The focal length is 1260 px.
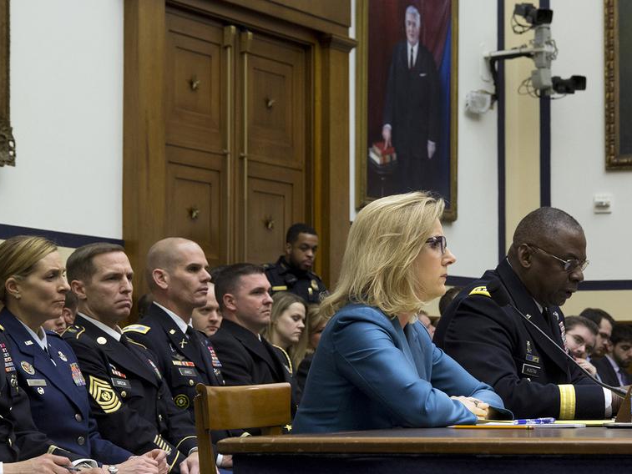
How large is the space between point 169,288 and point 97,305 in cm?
58

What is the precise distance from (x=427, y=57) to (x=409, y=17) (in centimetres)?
36

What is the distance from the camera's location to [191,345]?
509cm

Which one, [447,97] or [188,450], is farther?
[447,97]

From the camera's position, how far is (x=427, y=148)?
1010 cm

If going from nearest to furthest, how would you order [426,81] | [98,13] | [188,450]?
[188,450] → [98,13] → [426,81]

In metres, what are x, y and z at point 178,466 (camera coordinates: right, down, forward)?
(-0.49, 0.82, 4.49)

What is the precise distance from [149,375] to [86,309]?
351mm

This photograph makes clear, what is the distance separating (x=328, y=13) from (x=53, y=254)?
511cm

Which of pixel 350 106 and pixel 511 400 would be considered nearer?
pixel 511 400

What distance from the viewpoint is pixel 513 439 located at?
2292 millimetres

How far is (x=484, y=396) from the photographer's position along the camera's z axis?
3.30 m

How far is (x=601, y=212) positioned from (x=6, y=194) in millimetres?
6080

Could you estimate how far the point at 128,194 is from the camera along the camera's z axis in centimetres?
727

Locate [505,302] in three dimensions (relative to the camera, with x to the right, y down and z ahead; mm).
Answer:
(584, 202, 3864)

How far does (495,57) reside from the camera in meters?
10.7

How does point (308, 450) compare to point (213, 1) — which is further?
point (213, 1)

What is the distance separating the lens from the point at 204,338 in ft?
17.5

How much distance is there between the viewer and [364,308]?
2.97m

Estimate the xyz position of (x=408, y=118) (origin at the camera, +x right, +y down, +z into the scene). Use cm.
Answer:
(74, -95, 999)

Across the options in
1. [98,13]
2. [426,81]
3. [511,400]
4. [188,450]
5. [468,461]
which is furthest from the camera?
[426,81]

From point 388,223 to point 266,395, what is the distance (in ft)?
1.74

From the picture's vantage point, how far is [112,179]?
7.21m
